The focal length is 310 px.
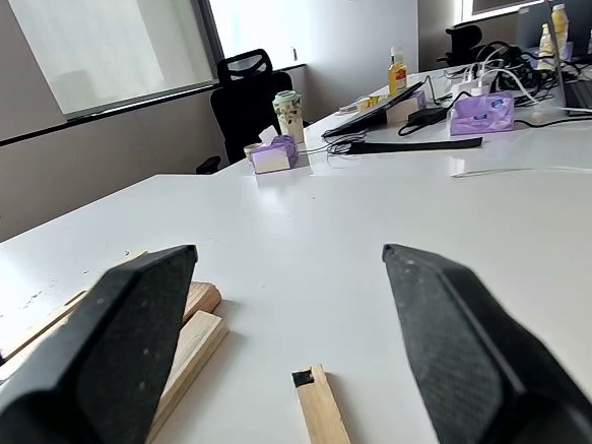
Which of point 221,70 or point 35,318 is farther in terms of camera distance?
point 221,70

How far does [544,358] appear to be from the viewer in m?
0.050

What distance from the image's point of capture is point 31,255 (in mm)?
633

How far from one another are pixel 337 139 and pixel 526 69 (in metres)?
0.483

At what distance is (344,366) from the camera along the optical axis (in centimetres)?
24.2

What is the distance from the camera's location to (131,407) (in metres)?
0.067

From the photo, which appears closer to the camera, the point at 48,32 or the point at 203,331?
the point at 203,331

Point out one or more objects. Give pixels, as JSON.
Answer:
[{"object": "bright window", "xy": [105, 35]}]

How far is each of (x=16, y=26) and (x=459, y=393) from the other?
174.6cm

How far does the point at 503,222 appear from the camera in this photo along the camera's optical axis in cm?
37.2

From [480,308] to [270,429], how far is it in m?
0.204

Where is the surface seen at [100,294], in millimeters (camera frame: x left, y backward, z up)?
(43, -68, -16)

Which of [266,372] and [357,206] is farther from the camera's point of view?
[357,206]

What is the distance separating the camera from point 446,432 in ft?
0.218

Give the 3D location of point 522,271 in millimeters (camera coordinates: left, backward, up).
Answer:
(-217, -292, -48)

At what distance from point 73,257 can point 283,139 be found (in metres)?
0.527

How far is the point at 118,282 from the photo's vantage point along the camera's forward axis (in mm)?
71

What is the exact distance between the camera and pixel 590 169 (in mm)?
438
